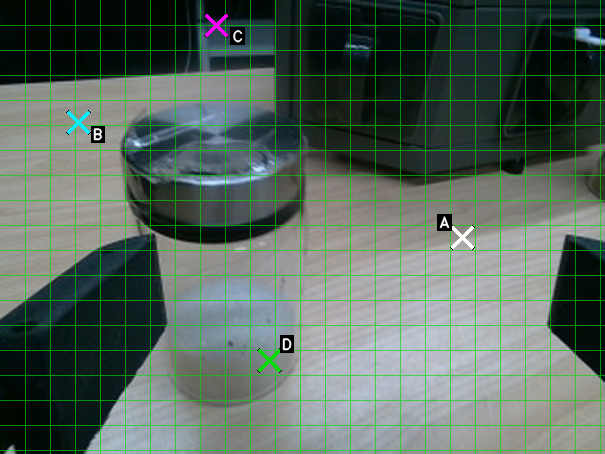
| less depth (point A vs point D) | point D |
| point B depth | 31.1cm |
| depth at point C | 183.0cm |
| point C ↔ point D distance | 196.7cm |
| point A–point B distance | 28.4cm |
